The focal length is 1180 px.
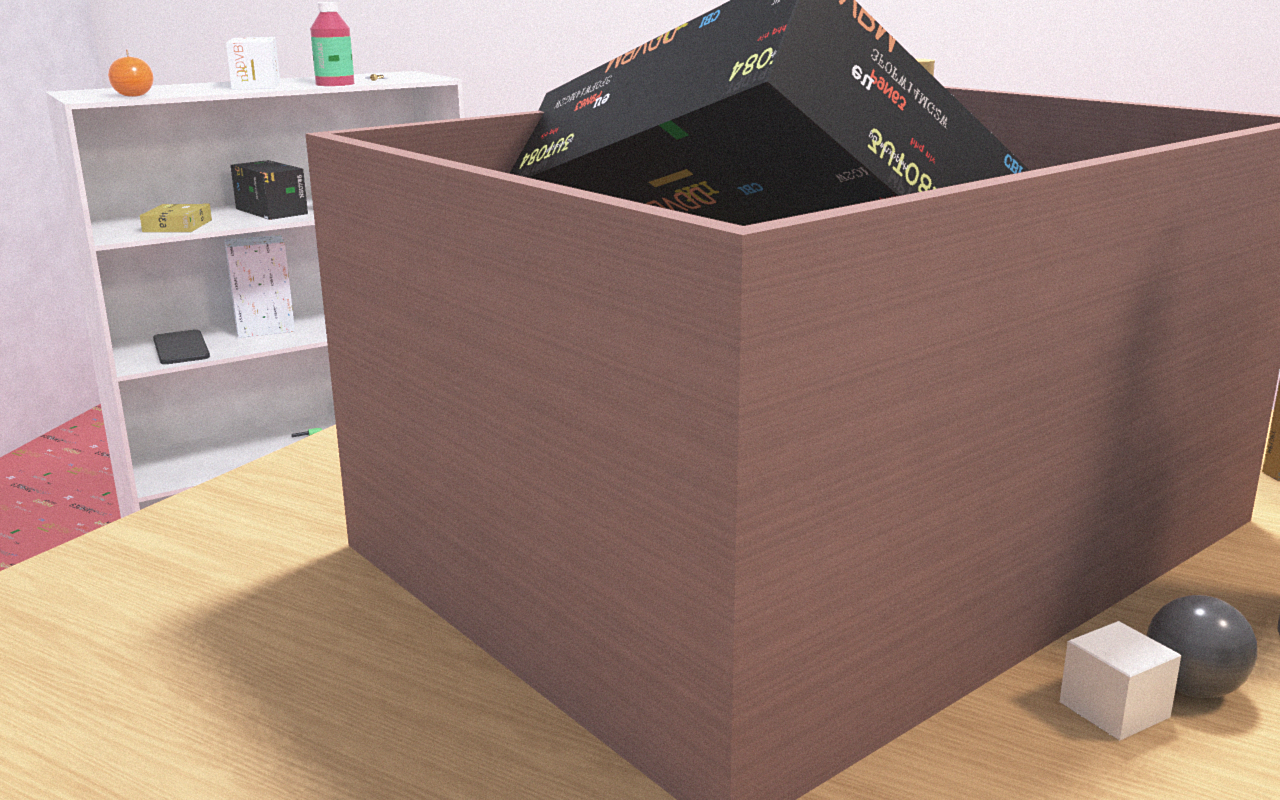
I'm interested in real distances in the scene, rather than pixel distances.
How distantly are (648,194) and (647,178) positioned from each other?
15mm

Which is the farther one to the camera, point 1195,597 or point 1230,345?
point 1230,345

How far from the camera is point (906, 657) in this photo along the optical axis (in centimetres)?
46.8

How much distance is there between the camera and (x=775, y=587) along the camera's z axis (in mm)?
402

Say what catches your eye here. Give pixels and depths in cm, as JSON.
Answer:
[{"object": "cube", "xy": [1119, 679], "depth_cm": 47.0}]

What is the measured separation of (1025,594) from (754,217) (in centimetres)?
21.1

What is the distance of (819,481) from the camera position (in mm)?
402

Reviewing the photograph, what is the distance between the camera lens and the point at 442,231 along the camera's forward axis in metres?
0.48

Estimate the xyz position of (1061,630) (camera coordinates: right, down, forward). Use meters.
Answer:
(0.195, 0.107, 0.548)

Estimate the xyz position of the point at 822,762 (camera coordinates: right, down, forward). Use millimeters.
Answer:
(69, 138, 449)

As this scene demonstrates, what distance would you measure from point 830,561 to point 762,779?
8.4 centimetres

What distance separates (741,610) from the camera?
0.39 meters

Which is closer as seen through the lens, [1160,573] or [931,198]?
[931,198]

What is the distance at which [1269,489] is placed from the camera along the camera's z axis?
70.0 centimetres

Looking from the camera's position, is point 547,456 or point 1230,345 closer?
point 547,456

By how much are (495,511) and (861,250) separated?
20.4cm

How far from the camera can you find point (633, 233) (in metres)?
0.39

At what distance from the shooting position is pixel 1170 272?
1.717 feet
